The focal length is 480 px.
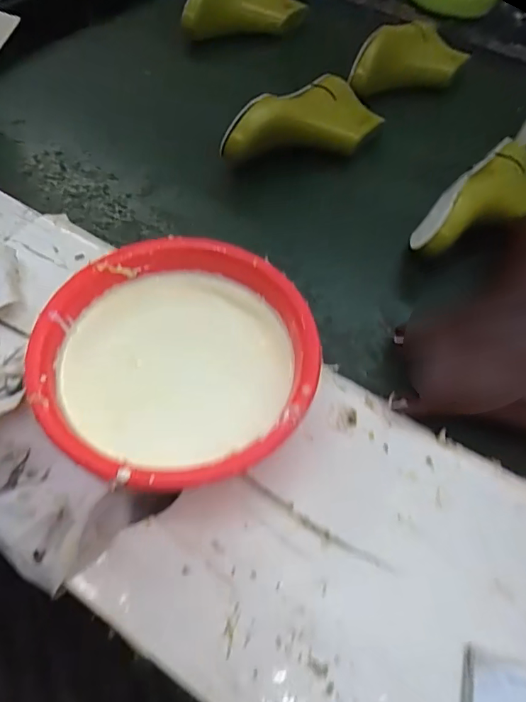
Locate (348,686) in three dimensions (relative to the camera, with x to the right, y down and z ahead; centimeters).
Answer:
(5.2, 20.4, 28.9)

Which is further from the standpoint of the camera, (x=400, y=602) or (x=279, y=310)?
(x=279, y=310)

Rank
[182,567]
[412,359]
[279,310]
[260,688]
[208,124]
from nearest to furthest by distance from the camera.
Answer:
[260,688] < [182,567] < [279,310] < [412,359] < [208,124]

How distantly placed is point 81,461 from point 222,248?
0.189m

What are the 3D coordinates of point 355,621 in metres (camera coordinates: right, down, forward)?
(0.060, 0.174, 0.306)

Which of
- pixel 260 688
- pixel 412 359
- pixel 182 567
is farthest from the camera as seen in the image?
pixel 412 359

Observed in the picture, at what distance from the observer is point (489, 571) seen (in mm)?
324

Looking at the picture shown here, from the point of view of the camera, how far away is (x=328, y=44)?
35.00 inches

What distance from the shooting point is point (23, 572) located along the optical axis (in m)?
0.318

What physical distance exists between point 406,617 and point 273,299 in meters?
0.238

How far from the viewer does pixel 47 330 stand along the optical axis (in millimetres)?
327

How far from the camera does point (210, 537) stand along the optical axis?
1.077ft

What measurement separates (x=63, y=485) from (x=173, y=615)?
0.118 meters

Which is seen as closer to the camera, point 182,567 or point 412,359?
point 182,567

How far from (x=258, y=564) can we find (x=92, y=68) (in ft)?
2.797

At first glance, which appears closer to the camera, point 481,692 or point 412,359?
point 481,692

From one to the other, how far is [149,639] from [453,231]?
42.3 cm

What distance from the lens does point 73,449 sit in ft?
0.941

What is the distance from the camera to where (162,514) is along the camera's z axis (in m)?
0.335

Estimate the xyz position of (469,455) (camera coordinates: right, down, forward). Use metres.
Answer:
(0.163, 0.082, 0.374)

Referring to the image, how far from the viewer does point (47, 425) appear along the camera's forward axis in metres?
0.291

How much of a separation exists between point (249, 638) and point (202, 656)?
30 millimetres

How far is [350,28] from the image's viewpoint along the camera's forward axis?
889 mm
